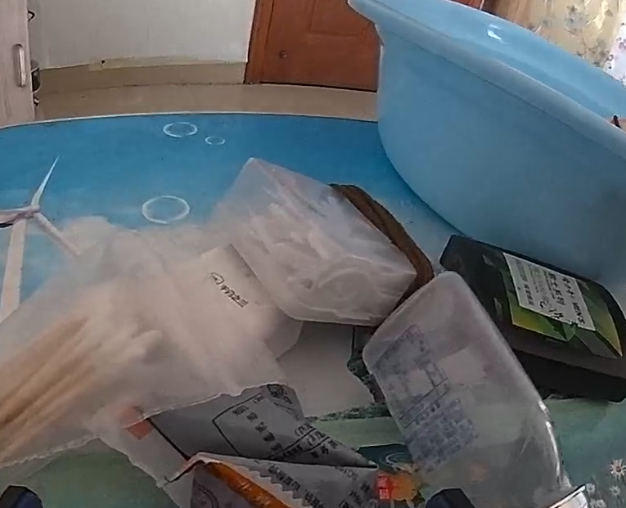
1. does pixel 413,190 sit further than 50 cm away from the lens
No
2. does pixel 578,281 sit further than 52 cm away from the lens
No
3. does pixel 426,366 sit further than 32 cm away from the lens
No
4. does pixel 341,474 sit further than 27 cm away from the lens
No
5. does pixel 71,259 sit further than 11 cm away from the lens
Yes
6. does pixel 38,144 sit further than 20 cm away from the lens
Yes
